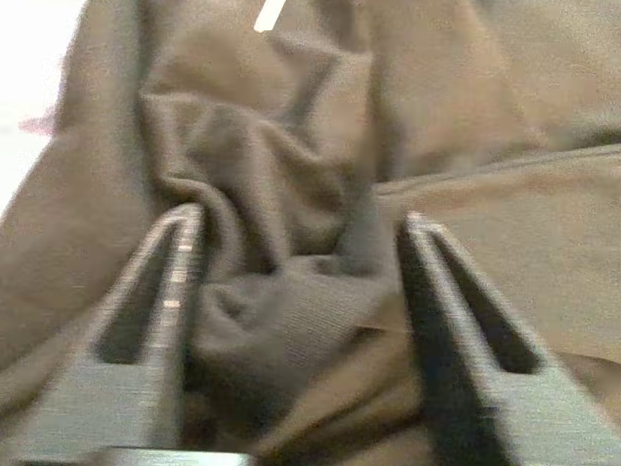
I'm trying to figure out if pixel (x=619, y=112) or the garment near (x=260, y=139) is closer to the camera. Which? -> the garment near (x=260, y=139)
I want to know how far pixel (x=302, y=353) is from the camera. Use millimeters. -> about 94 mm
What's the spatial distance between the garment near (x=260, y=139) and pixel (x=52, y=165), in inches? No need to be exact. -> about 2 in
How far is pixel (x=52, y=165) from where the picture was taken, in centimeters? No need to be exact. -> about 10 cm
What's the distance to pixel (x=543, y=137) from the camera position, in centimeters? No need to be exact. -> about 15 cm
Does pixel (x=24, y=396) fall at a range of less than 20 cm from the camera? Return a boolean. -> true
